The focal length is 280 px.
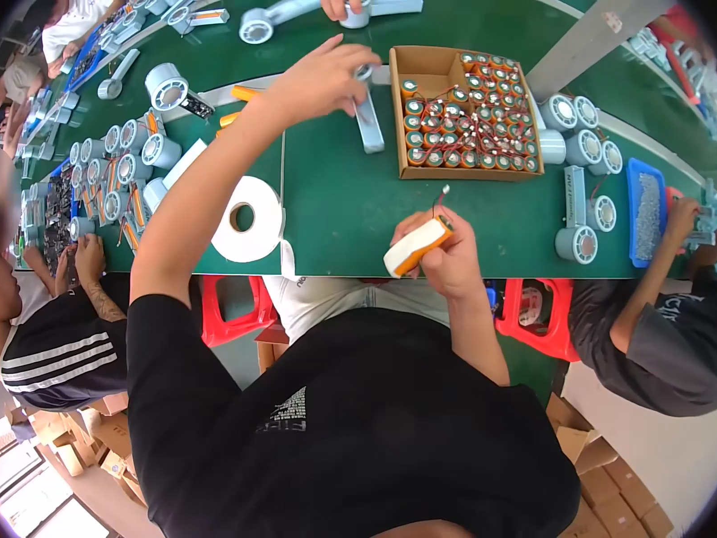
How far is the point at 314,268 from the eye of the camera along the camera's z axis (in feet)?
1.318

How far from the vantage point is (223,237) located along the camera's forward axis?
38.5 cm

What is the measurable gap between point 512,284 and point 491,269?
70.8cm

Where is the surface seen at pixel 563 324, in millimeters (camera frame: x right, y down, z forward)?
(633, 168, 667)

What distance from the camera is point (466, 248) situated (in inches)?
10.77

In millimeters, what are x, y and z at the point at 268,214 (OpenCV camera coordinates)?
(-130, -78, 379)

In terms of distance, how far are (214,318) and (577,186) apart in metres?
0.993

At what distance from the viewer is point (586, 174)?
13.84 inches

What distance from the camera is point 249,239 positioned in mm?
388

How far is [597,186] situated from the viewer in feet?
0.938

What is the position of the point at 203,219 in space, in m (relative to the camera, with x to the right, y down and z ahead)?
(-0.161, -0.053, 0.253)

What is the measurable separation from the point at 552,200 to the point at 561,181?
0.136ft

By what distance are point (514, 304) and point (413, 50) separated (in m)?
0.953

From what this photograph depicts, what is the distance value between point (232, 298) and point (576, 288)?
1.378 m

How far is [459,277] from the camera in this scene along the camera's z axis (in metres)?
0.265

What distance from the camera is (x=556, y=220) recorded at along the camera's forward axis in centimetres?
36.2

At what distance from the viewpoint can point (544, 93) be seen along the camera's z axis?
293 millimetres
